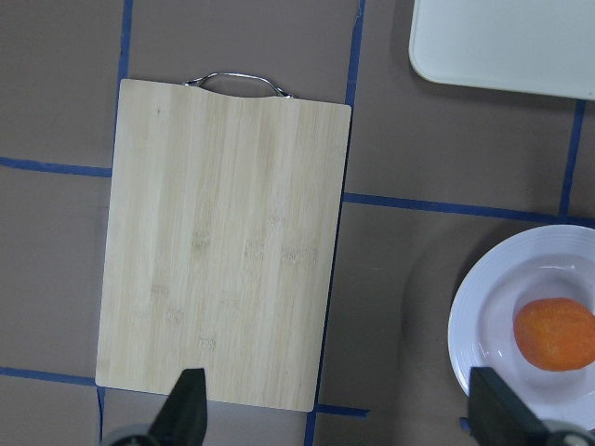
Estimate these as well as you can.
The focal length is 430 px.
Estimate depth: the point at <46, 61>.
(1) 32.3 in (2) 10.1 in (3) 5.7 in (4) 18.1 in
(4) 18.1 in
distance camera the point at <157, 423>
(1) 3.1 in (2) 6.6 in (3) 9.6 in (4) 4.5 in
(4) 4.5 in
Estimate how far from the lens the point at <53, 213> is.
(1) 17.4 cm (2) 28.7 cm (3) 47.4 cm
(3) 47.4 cm
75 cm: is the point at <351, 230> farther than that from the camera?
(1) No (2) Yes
(1) No
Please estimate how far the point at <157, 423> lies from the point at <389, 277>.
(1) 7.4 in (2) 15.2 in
(2) 15.2 in
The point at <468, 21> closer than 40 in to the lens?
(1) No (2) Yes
(2) Yes
